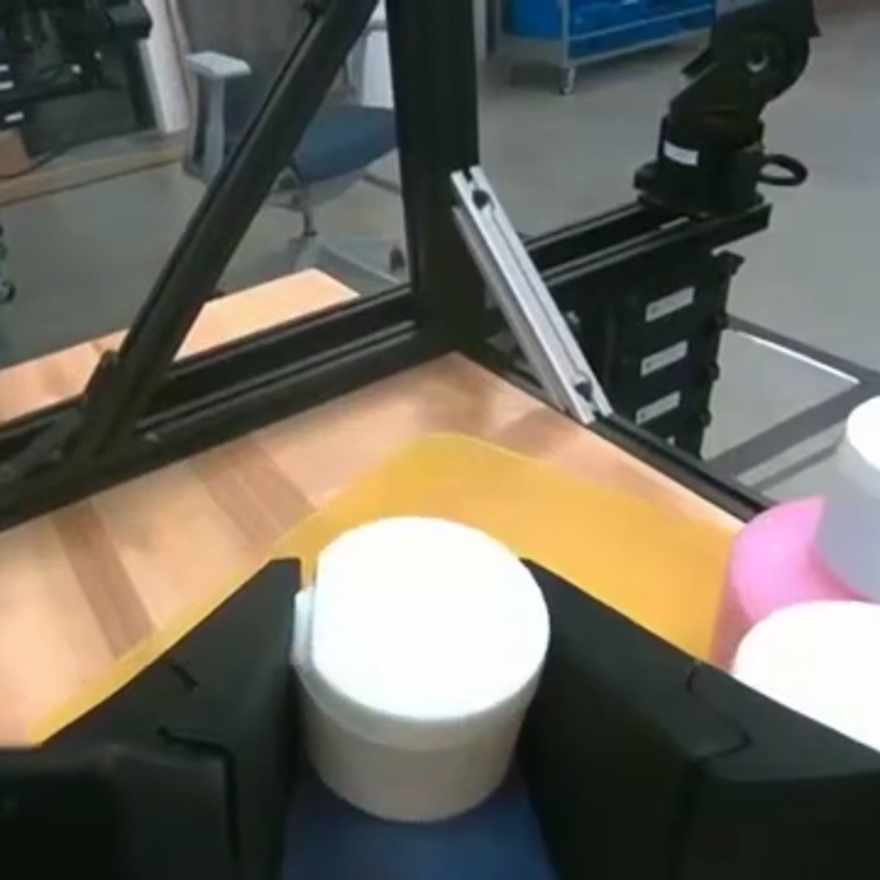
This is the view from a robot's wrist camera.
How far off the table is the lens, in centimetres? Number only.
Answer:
24.0
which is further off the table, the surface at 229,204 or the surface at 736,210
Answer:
surface at 229,204
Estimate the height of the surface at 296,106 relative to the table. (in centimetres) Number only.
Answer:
15.7
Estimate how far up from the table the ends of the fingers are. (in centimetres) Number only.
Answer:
16.0
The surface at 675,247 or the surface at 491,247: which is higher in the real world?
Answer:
surface at 491,247
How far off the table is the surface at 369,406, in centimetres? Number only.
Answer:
0.0
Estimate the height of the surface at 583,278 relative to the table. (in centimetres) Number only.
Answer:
1.8
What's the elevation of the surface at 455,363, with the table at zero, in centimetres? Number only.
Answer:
0.0
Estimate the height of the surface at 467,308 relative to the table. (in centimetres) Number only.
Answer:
2.8
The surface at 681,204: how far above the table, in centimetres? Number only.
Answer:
2.5
